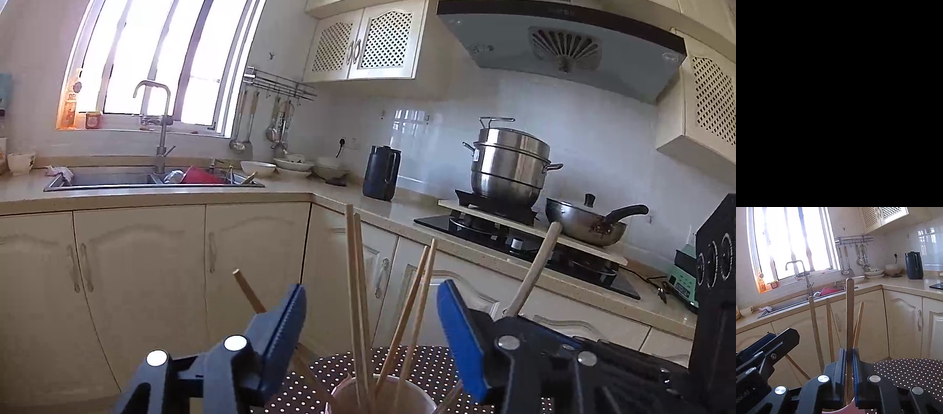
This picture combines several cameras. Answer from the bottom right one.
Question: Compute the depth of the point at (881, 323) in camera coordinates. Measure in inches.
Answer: Around 42.6 in.

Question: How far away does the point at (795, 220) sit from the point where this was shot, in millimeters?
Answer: Around 1283 mm.

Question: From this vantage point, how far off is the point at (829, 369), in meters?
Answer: Around 0.092 m.

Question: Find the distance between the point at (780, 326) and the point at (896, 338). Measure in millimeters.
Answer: Around 884 mm.

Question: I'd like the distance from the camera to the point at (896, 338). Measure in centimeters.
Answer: Around 103.8 cm.

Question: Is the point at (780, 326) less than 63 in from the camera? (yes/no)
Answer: Yes.

